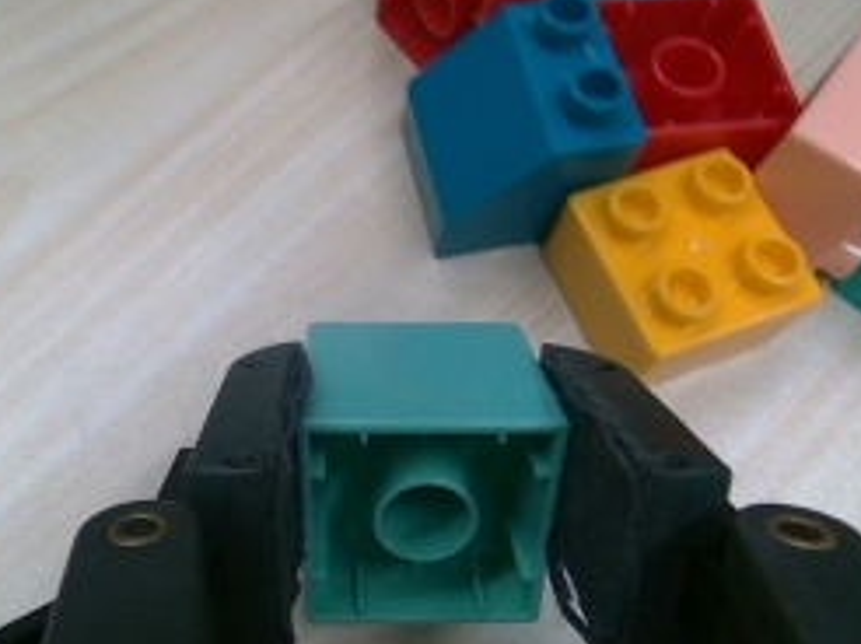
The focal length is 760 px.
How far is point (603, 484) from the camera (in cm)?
8.0
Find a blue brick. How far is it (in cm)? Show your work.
Location: (523, 131)
Edge pixels: (484, 25), (550, 225)
Span in the image = √((550 − 484)² + (225 − 25)²) = 211 px
Physical span ≈ 3.7 cm
Depth = focal length × physical span / span in the image = 760 × 3.7 / 211 = 13.3 cm
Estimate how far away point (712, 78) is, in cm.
13.8
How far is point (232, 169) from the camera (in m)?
0.152
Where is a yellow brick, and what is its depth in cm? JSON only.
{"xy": [673, 257], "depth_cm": 12.5}
